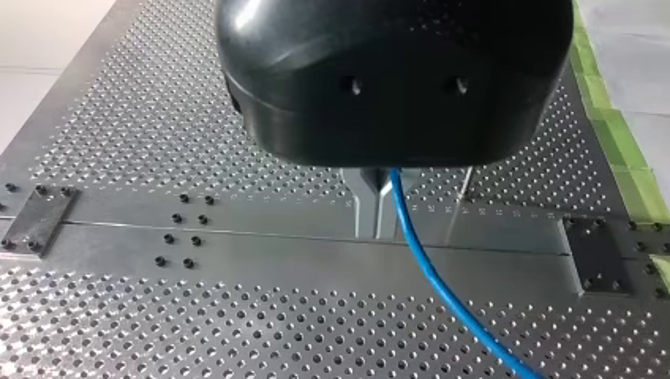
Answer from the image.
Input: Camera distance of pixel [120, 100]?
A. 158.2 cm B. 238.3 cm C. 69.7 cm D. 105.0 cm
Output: C.
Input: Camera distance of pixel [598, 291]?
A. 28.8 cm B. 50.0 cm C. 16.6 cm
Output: B.
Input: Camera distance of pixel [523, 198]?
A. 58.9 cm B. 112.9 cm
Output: A.
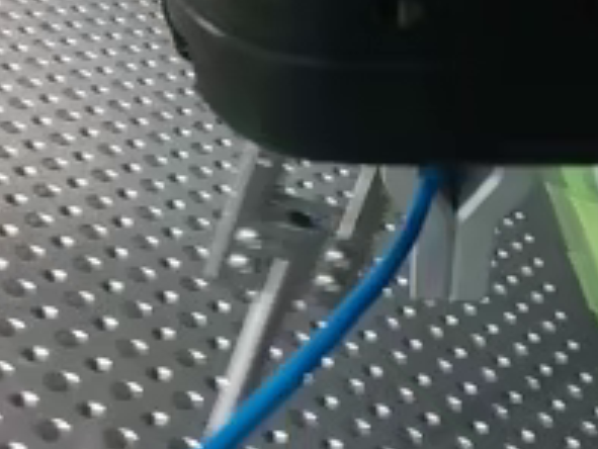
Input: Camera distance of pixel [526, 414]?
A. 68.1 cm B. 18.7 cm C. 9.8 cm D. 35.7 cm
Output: D.
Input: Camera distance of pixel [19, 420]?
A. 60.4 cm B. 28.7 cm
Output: B.
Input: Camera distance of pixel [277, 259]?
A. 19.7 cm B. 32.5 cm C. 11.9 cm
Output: A.
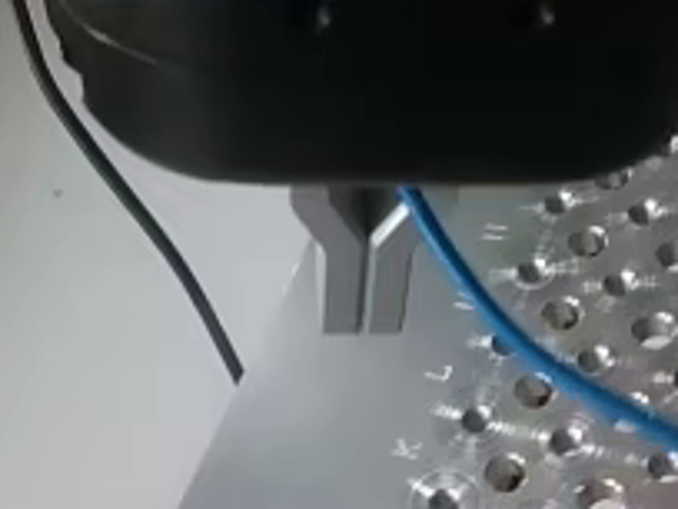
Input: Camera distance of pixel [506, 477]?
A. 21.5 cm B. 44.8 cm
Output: A.
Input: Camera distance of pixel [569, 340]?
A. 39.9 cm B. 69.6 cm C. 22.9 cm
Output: C.
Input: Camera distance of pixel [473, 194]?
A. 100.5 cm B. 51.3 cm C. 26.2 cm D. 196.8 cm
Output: C.
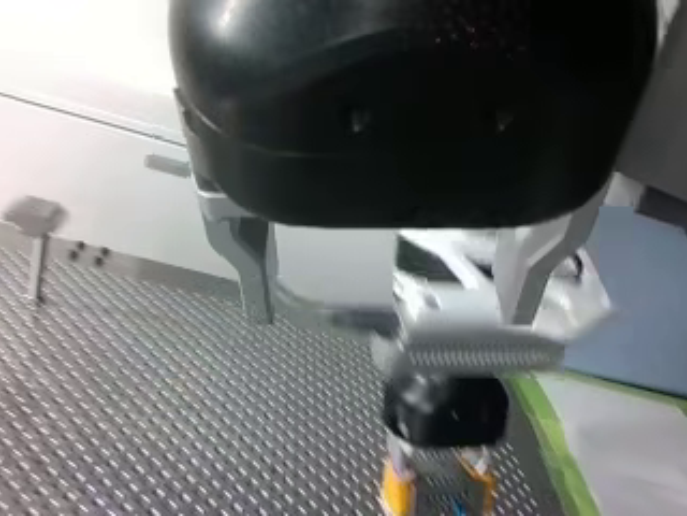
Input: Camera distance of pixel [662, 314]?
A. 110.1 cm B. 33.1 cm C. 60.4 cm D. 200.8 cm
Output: A.
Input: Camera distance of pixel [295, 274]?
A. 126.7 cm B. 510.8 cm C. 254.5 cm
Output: A.
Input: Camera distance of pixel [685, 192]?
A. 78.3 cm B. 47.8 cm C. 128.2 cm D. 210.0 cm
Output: C.
